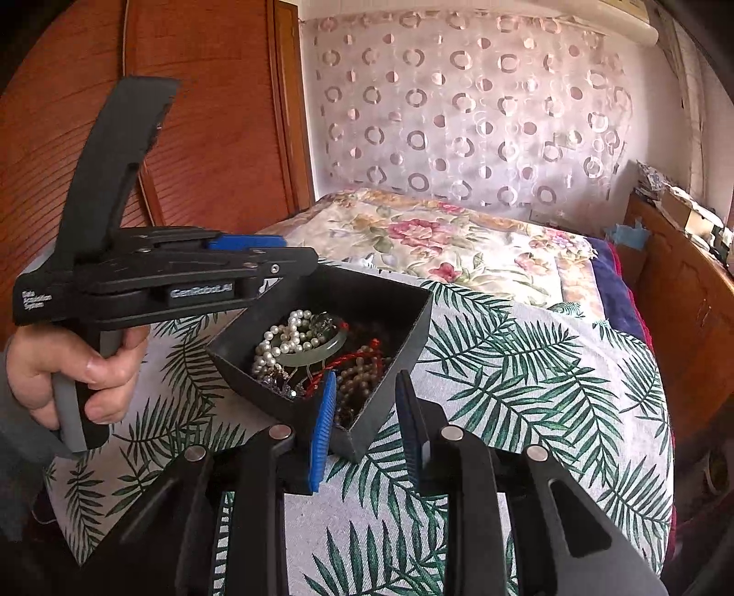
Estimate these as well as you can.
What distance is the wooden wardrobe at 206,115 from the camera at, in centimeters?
72.0cm
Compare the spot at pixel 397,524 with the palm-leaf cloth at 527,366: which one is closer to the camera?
the spot at pixel 397,524
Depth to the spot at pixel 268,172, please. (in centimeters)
111.9cm
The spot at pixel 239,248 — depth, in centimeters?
17.7cm
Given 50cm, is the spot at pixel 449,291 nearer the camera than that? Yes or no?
yes
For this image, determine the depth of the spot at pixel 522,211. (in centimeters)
168.2cm
